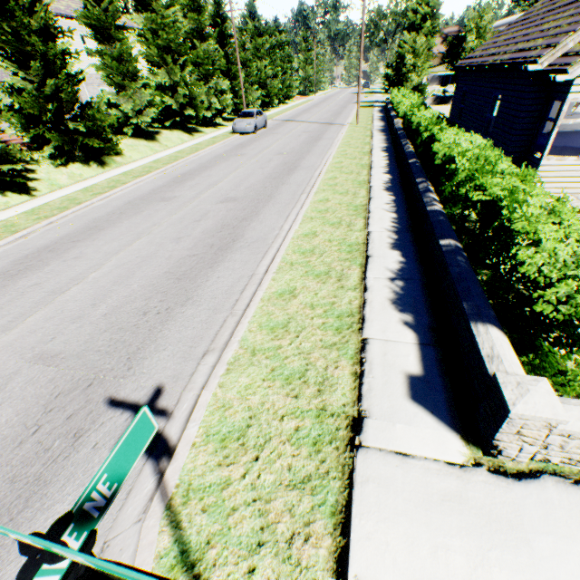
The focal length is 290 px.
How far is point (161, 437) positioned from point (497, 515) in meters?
3.66

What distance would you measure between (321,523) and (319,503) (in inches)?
6.3

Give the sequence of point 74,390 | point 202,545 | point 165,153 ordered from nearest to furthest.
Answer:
point 202,545 → point 74,390 → point 165,153

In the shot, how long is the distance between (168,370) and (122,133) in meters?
23.7

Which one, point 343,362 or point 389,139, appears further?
point 389,139

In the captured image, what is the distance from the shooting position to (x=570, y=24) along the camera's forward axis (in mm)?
8102

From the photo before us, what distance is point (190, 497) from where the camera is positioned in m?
2.99

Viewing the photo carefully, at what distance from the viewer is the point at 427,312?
5.01 metres

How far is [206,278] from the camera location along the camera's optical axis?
659 centimetres

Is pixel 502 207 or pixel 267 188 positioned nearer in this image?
pixel 502 207

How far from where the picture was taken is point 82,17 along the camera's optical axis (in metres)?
16.0

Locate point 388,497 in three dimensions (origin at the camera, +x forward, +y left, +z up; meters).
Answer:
(2.87, -0.97, -2.05)

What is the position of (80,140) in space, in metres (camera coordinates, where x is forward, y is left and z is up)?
(14.64, 10.59, 7.57)

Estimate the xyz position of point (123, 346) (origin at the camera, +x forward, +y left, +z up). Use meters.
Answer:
(4.99, 2.86, -0.98)

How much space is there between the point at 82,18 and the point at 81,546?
24428 millimetres

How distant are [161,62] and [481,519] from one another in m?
29.0

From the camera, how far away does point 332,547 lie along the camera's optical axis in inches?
102

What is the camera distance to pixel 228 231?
8609 millimetres

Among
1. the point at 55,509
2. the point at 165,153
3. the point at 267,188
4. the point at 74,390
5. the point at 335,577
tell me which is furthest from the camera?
the point at 165,153

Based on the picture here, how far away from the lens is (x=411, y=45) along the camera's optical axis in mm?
30109

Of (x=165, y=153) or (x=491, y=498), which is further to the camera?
(x=165, y=153)

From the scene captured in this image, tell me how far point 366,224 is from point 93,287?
23.0 ft

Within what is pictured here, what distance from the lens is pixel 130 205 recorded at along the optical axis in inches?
446
